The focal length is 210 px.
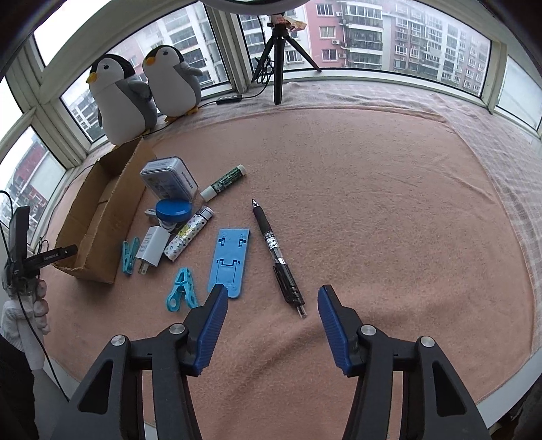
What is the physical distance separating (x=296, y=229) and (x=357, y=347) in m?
0.169

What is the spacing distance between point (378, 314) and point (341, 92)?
470 mm

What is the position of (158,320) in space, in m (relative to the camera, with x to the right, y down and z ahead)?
(-0.133, 0.101, 0.204)

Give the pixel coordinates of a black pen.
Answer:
(277, 257)

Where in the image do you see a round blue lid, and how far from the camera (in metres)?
(173,210), 0.245 metres

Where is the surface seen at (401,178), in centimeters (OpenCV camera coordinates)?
(17.8, -7.6, 24.0)

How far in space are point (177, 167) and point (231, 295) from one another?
0.170 meters

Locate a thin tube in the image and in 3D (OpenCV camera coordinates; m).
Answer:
(223,183), at (-0.065, -0.069, 0.271)

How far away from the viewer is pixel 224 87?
47.1 centimetres

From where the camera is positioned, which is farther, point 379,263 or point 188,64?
point 188,64

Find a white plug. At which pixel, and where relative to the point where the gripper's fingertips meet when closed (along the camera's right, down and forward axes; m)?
(152, 245), offset (-0.145, -0.023, 0.093)

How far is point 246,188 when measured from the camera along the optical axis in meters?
0.275

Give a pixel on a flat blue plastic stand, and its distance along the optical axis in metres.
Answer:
(230, 261), 0.220 metres

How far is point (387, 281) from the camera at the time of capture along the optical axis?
184 millimetres

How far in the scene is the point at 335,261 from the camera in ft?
0.673

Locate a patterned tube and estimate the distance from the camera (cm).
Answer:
(189,234), 24.2 cm

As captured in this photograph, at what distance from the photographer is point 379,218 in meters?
0.219

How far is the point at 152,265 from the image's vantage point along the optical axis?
229mm

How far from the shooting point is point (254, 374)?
0.162 metres

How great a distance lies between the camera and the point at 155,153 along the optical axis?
38.2 cm

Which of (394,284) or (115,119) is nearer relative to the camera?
(394,284)

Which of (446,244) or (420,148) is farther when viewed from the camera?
(420,148)

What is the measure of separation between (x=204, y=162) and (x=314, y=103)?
260 mm
